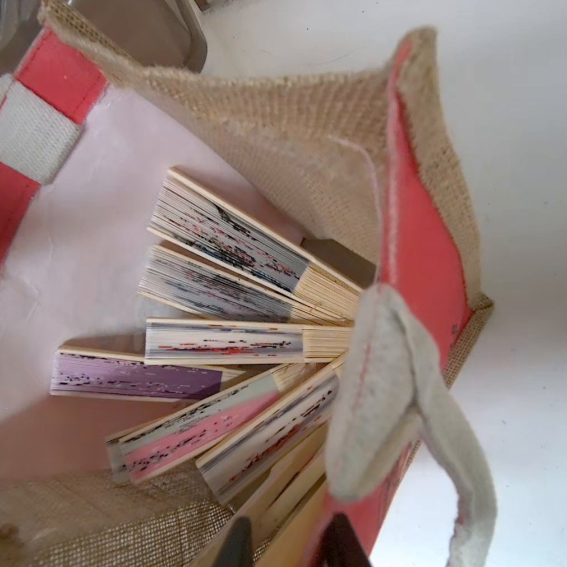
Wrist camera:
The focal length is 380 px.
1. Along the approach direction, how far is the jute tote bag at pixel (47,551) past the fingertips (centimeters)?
5.5 centimeters
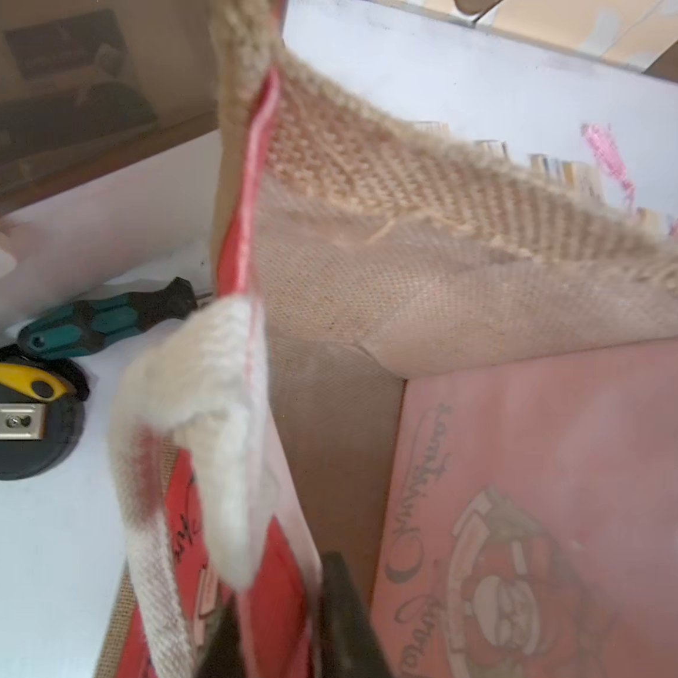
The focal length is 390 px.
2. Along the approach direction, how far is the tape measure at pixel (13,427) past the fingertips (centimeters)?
11.3 centimeters
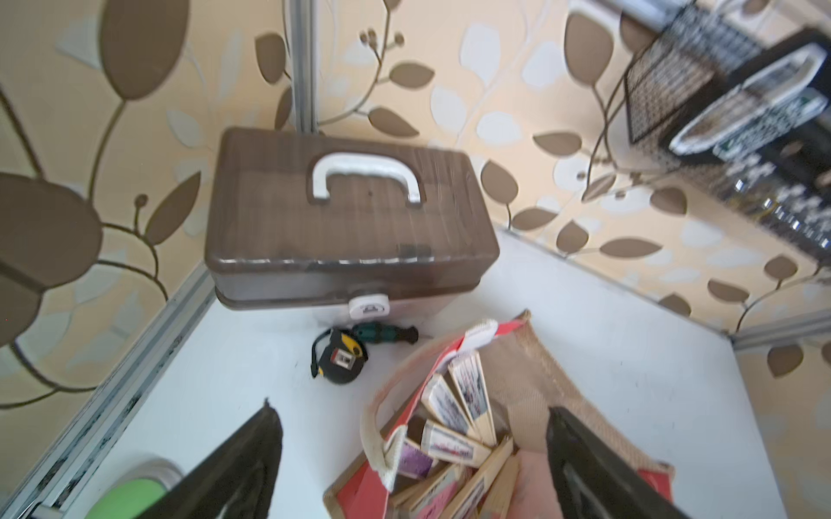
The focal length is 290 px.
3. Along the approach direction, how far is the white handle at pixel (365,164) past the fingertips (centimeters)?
28.9 centimeters
